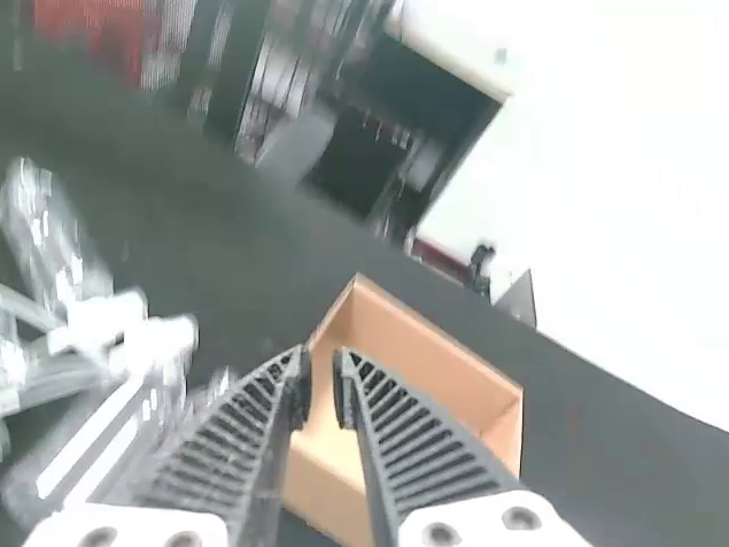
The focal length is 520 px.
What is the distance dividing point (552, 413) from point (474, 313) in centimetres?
12.0

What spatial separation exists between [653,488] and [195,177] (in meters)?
0.508

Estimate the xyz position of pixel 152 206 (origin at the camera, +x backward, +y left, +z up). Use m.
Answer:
(-0.432, 0.177, 0.056)

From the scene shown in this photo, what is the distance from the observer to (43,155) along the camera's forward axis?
41.1 cm

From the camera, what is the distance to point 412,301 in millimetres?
507

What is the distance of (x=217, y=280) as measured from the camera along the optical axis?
15.85 inches

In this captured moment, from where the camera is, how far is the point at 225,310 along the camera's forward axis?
38.7cm

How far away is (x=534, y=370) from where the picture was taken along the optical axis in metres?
0.525

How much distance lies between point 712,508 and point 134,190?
23.72 inches

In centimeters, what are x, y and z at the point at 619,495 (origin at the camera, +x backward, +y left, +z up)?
(-45.7, -22.0, -19.2)

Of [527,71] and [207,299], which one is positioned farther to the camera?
[527,71]

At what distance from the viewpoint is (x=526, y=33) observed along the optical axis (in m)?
1.595

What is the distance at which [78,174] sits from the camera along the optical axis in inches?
16.34

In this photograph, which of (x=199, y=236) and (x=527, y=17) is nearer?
(x=199, y=236)

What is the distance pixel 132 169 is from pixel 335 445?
29.0 cm

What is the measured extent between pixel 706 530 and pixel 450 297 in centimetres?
31.0

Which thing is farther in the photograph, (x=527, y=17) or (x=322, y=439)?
(x=527, y=17)

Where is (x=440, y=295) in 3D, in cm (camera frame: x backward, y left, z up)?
(-53.7, -7.8, -2.3)

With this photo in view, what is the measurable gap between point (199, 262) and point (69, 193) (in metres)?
0.109

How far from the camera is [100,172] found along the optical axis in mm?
428

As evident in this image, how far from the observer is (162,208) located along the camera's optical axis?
0.435m
